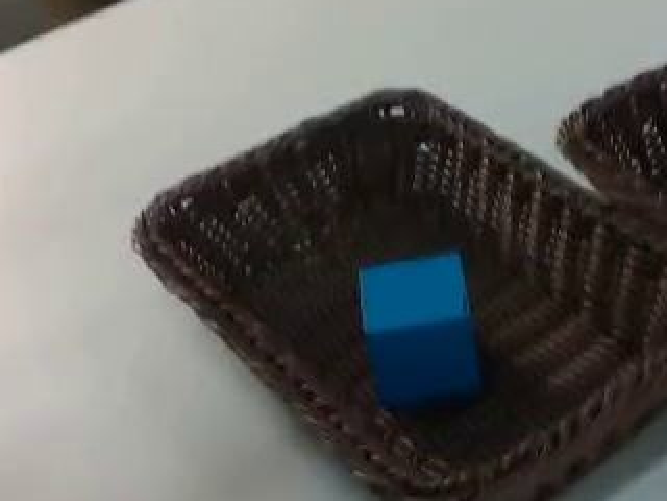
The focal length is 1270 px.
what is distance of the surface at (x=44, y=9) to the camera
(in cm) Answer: 162.3cm.
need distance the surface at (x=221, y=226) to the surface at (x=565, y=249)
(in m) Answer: About 0.190m apart.
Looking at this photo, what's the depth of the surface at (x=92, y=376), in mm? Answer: Roughly 680mm from the viewpoint.
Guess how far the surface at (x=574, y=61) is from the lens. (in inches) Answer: 33.7in from the camera.
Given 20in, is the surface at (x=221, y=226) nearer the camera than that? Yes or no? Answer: no
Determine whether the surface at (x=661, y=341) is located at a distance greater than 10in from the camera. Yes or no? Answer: yes
